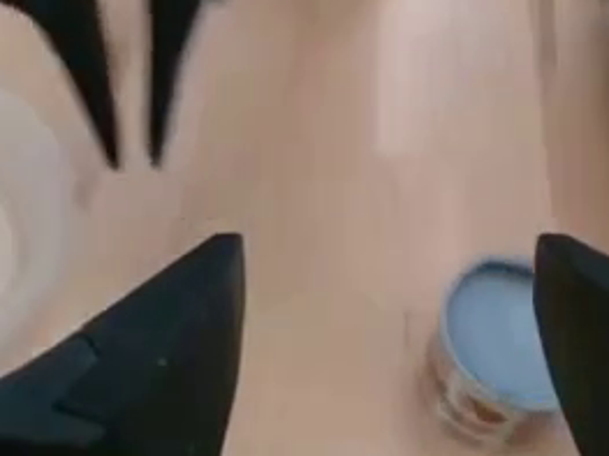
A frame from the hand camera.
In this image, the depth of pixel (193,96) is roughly 41.6 centimetres.
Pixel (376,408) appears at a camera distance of 33.1 centimetres.
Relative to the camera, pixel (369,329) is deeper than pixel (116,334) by 27.4 centimetres.
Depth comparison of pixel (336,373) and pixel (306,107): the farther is pixel (306,107).
